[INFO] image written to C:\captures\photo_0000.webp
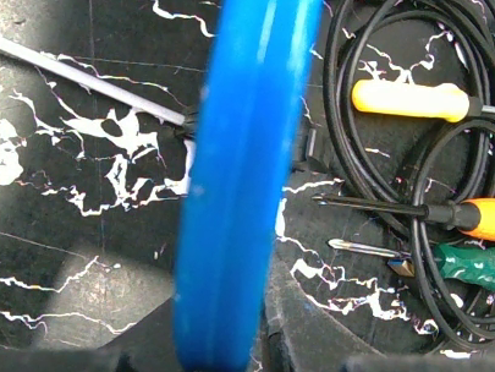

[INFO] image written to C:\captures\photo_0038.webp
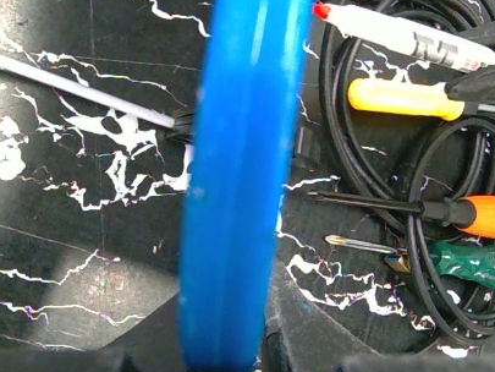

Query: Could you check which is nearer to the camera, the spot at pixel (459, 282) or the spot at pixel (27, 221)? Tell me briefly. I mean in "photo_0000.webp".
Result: Looks like the spot at pixel (27, 221).
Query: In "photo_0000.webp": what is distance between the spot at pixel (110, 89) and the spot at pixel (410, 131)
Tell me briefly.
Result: Looks like 0.184 m.
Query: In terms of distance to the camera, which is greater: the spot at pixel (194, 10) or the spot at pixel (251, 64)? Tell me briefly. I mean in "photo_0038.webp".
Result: The spot at pixel (194, 10).
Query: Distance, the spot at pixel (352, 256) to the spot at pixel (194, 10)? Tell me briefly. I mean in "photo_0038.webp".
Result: Roughly 0.156 m.
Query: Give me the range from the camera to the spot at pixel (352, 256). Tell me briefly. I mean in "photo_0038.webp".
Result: Looks like 0.299 m.
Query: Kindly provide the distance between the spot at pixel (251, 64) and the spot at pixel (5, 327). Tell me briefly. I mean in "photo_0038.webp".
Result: Around 0.193 m, point to point.
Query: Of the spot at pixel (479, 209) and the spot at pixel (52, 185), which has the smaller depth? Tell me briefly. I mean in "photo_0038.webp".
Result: The spot at pixel (52, 185) is the nearer one.
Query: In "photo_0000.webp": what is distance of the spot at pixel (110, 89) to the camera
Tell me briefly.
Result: 0.223 m, roughly.
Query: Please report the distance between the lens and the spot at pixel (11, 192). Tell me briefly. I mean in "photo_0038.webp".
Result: Approximately 0.209 m.
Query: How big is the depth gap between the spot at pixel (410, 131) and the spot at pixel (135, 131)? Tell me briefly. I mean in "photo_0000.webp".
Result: The spot at pixel (410, 131) is farther by 0.090 m.
